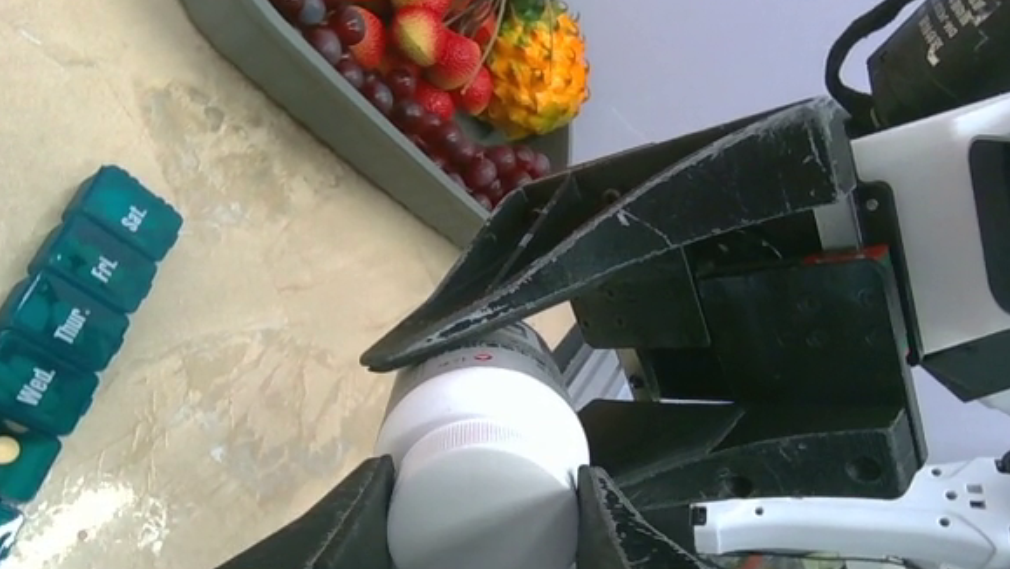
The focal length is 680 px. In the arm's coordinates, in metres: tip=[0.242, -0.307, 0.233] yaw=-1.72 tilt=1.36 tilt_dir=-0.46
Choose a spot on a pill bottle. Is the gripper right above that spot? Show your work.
Pill bottle: pixel (482, 435)
Spot straight below the gripper: (28, 535)
Gap right in the image ≈ -0.019 m, after correcting for the viewing angle (in raw pixels, the point is right of the landing spot)
Gap up in the image ≈ 0.003 m
Image right, in the arm's axes = (cos(yaw), sin(yaw)) = (cos(-1.72), sin(-1.72)) = (-0.149, -0.989)
Image up, in the arm's axes = (-sin(yaw), cos(yaw)) = (0.989, -0.149)
Move = gap right · image right + gap up · image up = -0.019 · (-0.149, -0.989) + 0.003 · (0.989, -0.149) = (0.006, 0.018) m
New position = tip + move = (0.242, -0.307) + (0.006, 0.018) = (0.248, -0.289) m
Distance to move = √(0.006² + 0.018²) = 0.019 m
Lined up (within 0.02 m)? 0.019 < 0.02, so yes
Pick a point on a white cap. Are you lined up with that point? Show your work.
White cap: pixel (482, 522)
Spot straight below the gripper: (28, 535)
Gap right in the image ≈ -0.014 m, after correcting for the viewing angle (in raw pixels, the point is right of the landing spot)
Gap up in the image ≈ -0.012 m
Image right, in the arm's axes = (cos(yaw), sin(yaw)) = (cos(-1.72), sin(-1.72)) = (-0.149, -0.989)
Image up, in the arm's axes = (-sin(yaw), cos(yaw)) = (0.989, -0.149)
Move = gap right · image right + gap up · image up = -0.014 · (-0.149, -0.989) + (-0.012) · (0.989, -0.149) = (-0.010, 0.016) m
New position = tip + move = (0.242, -0.307) + (-0.010, 0.016) = (0.232, -0.291) m
Distance to move = √((-0.010)² + 0.016²) = 0.019 m
Lined up (within 0.02 m)? 0.019 < 0.02, so yes
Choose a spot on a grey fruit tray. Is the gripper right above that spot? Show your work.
Grey fruit tray: pixel (225, 4)
Spot straight below the gripper: (28, 535)
Gap right in the image ≈ 0.010 m
Gap up in the image ≈ 0.254 m
Image right, in the arm's axes = (cos(yaw), sin(yaw)) = (cos(-1.72), sin(-1.72)) = (-0.149, -0.989)
Image up, in the arm's axes = (-sin(yaw), cos(yaw)) = (0.989, -0.149)
Move = gap right · image right + gap up · image up = 0.010 · (-0.149, -0.989) + 0.254 · (0.989, -0.149) = (0.250, -0.048) m
New position = tip + move = (0.242, -0.307) + (0.250, -0.048) = (0.492, -0.355) m
Distance to move = √(0.250² + (-0.048)²) = 0.255 m
Lined up (within 0.02 m)? 0.255 ≥ 0.02, so no
